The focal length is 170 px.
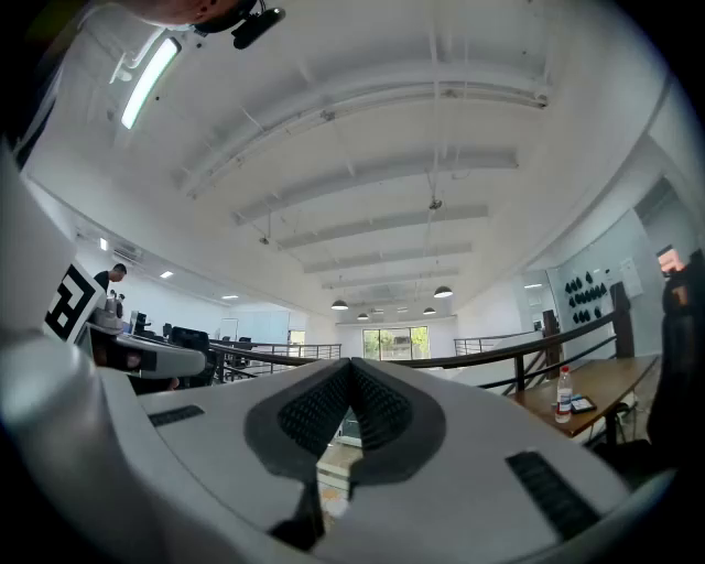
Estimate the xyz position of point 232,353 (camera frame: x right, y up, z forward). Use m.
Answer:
(-1.251, -0.768, 1.408)

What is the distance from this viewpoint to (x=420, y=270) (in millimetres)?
5481

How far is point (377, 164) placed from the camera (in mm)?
2287

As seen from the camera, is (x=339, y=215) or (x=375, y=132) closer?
(x=375, y=132)

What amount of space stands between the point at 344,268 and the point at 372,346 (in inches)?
138.12

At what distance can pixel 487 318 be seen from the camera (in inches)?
156.42

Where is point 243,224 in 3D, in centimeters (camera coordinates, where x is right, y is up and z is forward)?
(-246.7, 122.6, 322.5)

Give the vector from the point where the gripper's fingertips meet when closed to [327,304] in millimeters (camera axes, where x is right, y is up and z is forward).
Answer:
(-1073, -1001, 6565)

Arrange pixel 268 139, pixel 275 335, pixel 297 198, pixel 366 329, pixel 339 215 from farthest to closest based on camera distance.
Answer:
pixel 366 329, pixel 275 335, pixel 339 215, pixel 297 198, pixel 268 139

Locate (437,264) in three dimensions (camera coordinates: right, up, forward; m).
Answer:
(2.746, 0.456, 5.101)

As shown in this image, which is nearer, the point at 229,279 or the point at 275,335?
the point at 229,279

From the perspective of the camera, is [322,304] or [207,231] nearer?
[207,231]

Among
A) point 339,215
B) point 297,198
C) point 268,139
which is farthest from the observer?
point 339,215

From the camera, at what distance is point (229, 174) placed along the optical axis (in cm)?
210.5

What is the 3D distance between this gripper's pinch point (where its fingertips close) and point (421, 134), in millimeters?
2805

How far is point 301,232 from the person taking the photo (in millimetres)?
4009

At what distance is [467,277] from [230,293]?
8.62m

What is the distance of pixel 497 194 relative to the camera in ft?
8.33

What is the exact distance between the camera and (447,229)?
372.6cm

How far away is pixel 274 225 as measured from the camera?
3.62m

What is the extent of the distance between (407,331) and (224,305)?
24.399 feet

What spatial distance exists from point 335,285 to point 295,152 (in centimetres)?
474.7

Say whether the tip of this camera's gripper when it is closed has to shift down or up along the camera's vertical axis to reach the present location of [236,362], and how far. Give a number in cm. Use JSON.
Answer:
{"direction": "down", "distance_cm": 187.2}

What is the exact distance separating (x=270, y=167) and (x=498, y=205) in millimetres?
4436

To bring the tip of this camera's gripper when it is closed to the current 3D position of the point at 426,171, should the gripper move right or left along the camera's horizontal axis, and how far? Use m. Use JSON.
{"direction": "right", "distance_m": 1.136}

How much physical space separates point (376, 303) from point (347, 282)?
5.938ft

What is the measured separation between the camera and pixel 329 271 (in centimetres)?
561.2
